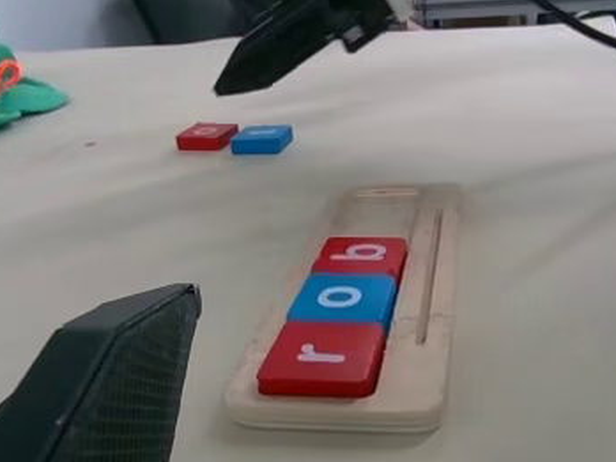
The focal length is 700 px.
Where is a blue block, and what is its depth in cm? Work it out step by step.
Position in the image: (360, 300)
Opposite edges: (299, 295), (393, 302)
Apparent span = √((393 − 299)² + (302 − 295)²) = 94 px
Real span ≈ 3.0 cm
Depth = focal length × real span ÷ apparent span = 700 × 3.0 ÷ 94 = 22.3 cm
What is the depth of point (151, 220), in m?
0.32
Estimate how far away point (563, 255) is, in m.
0.26
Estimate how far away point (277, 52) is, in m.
0.36
